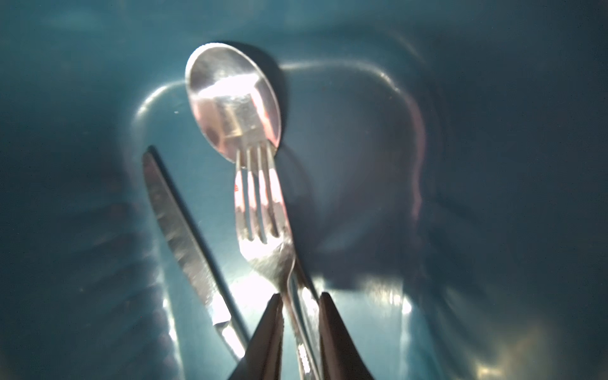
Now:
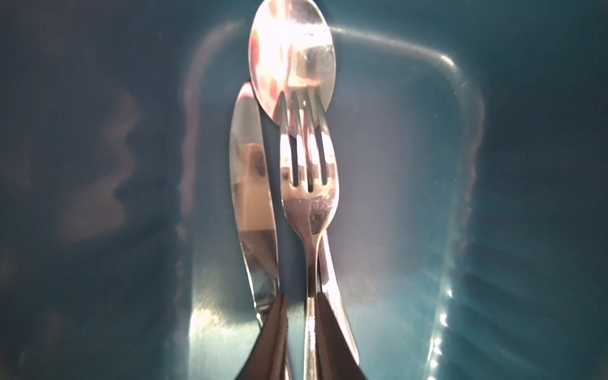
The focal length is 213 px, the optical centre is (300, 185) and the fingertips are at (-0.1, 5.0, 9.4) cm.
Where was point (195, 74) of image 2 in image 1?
[137, 138]
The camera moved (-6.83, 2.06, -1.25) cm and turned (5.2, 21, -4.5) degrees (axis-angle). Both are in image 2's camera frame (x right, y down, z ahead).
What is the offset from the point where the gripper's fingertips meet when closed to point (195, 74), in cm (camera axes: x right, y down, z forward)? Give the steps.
Same point in image 1: (137, 138)
Lens distortion: small
Without the rotation = (137, 138) rotated by (-5.2, -21, 4.5) degrees = (-31, 117)
Parallax in x = -31 - 195 = -226 px
Pixels from centre = -31 - 300 = -331 px
Depth = (focal length * move right - pixels from centre * move ahead) / parallax = (213 * (-6.83) - (-331) * (-1.25)) / (-226) = (-1454.79 - 413.75) / (-226) = -1868.54 / (-226) = 8.3 cm
Right of the camera ~ -4.1 cm
Down from the camera ~ -4.0 cm
Offset = (right, down, depth) - fingertips = (-4.1, -4.0, 8.3) - (-0.1, 5.0, 9.4) = (-4.0, -9.0, -1.1) cm
Between the fingers? no
